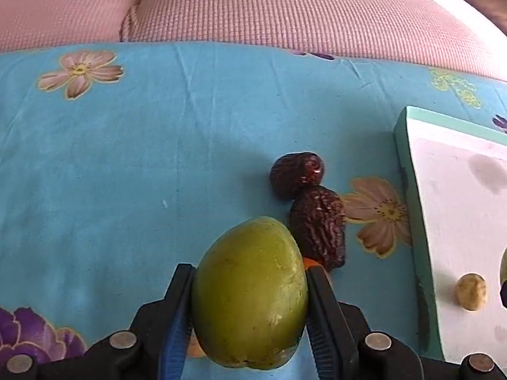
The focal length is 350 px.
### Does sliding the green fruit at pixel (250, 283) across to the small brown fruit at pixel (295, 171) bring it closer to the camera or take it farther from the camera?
farther

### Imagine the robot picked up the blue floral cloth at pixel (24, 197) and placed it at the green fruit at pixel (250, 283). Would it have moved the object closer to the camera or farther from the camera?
closer

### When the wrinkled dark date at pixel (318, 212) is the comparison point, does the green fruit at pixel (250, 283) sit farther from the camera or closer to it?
closer

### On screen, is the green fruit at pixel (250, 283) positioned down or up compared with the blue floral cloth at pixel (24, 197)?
down

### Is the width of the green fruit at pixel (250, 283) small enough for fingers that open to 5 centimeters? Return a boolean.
true

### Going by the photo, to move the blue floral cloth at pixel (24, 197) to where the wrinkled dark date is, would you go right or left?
right

